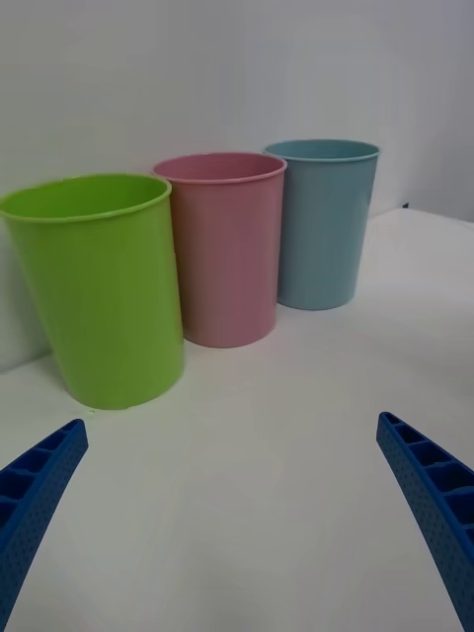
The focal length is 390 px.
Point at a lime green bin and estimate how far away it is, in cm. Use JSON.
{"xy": [103, 273], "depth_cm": 34.5}
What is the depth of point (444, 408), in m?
0.413
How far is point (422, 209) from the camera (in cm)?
105.6
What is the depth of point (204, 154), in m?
0.525
